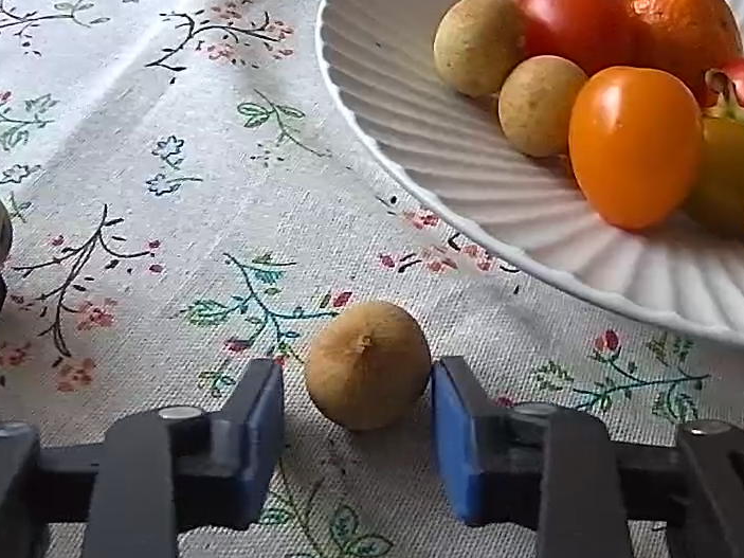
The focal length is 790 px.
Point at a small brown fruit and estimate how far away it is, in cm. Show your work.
Position in the image: (368, 365)
Endpoints: (322, 412), (419, 324)
Size in the image = √((419 - 322)² + (412 - 324)²) = 131 px
Physical size ≈ 2.6 cm
Distance from the camera = focal length · physical size / size in the image = 790 · 2.6 / 131 = 15.7 cm
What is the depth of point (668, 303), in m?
0.138
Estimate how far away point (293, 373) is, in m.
0.173
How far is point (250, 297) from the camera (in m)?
0.190
